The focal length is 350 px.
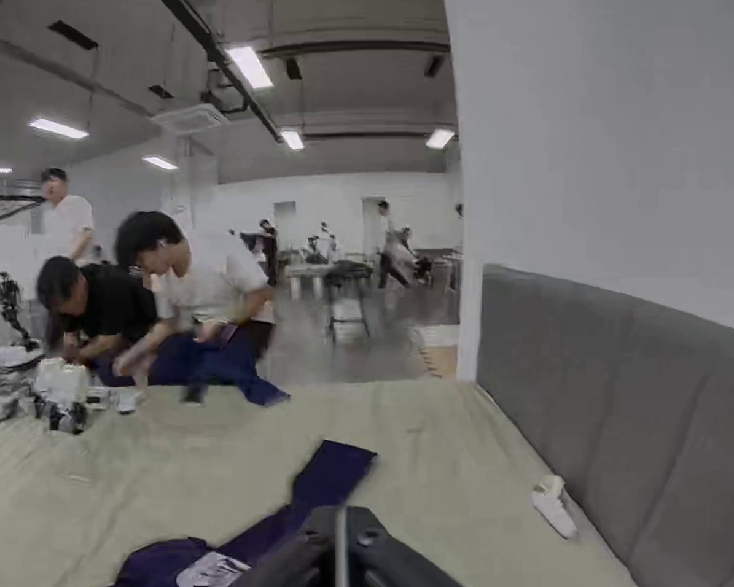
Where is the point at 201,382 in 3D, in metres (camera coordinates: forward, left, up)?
(1.095, 0.575, -0.296)

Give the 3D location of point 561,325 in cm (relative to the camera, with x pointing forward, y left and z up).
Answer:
(61.1, -37.6, -4.9)

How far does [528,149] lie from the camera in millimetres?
851

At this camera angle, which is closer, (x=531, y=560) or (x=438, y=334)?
(x=531, y=560)

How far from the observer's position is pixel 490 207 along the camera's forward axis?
1.18 m

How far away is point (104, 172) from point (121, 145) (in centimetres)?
88.0

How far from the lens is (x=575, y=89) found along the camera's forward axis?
0.58 metres

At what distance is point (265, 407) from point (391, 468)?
437 millimetres

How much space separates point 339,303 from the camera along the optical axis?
3315mm

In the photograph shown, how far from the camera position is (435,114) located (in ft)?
28.47

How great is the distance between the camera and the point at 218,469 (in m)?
0.61

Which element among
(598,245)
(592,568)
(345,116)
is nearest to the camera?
(592,568)

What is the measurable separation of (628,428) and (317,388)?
2.781 feet

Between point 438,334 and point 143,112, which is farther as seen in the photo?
point 143,112

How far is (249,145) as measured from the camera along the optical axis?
8166 millimetres

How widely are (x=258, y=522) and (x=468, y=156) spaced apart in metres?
1.45

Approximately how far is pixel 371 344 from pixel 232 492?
277.1cm

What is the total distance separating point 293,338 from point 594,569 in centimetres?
356.8

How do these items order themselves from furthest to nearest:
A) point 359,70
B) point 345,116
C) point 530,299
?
point 345,116
point 359,70
point 530,299

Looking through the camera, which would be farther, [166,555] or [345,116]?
[345,116]

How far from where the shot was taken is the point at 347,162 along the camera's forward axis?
8.42 metres

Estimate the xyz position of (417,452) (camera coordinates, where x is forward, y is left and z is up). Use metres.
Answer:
(0.688, -0.112, -0.335)

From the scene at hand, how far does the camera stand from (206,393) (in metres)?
1.00
